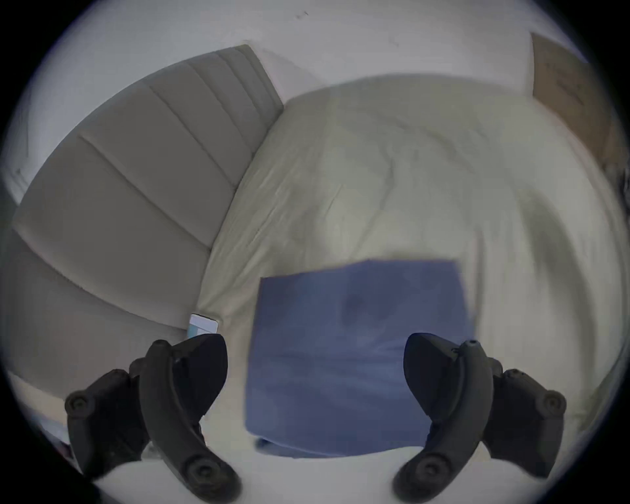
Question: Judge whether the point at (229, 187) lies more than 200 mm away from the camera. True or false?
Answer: true

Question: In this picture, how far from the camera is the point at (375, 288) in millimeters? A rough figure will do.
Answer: 186

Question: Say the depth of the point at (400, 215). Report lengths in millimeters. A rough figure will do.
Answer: 218

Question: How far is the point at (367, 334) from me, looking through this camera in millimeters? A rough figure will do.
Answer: 167

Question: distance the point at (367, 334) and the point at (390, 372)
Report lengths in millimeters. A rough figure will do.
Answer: 46

